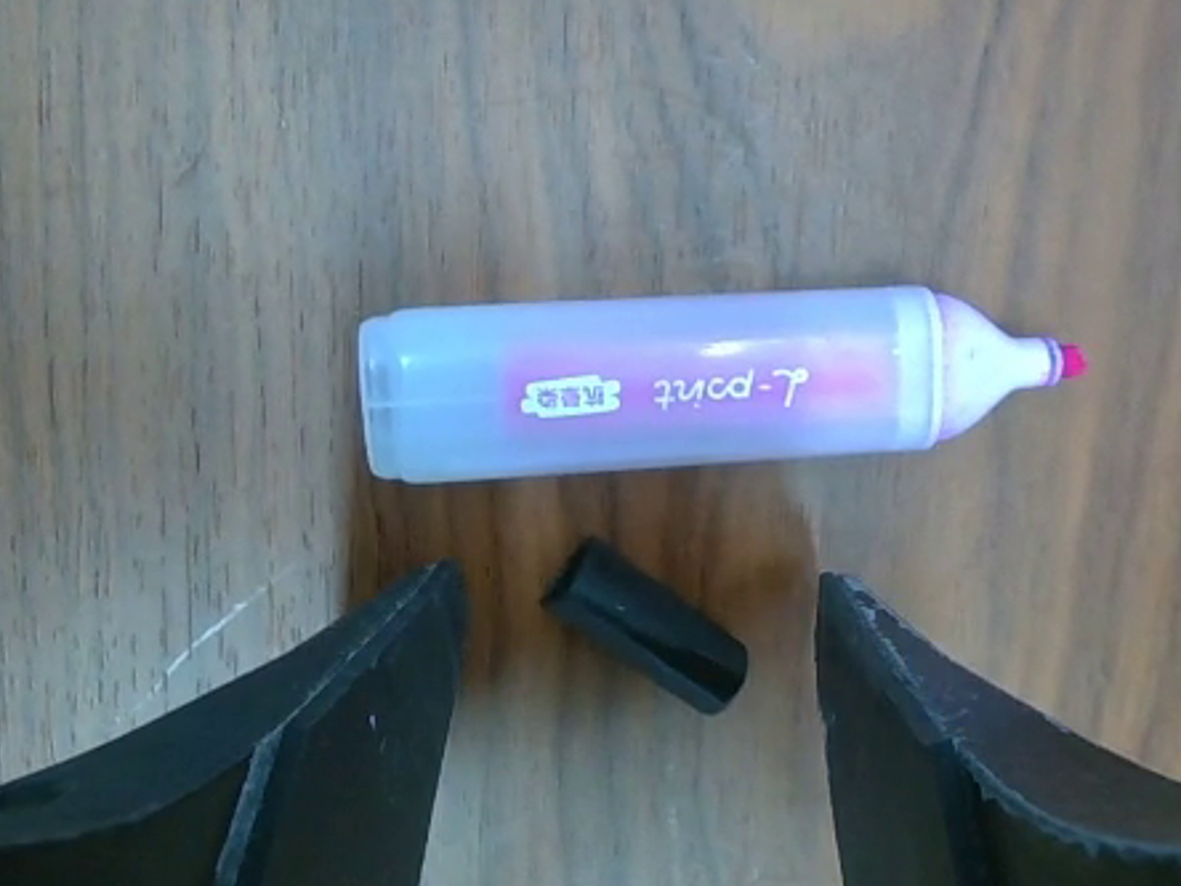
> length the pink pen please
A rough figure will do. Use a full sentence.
The object referred to as the pink pen is roughly 0.10 meters long.
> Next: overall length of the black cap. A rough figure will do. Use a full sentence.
The object referred to as the black cap is roughly 0.03 meters long.
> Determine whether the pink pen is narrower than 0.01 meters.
nope
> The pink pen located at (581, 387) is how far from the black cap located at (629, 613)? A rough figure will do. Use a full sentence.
The Euclidean distance from the black cap located at (629, 613) to the pink pen located at (581, 387) measures 0.04 meters.
